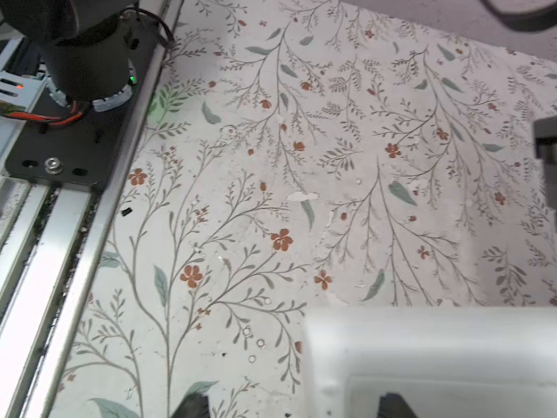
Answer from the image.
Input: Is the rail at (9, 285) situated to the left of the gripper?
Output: Yep
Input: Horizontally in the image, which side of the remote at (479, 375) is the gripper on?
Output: Left
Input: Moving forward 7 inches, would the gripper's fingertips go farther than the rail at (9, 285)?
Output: Yep
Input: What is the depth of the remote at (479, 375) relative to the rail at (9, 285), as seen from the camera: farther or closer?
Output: Closer
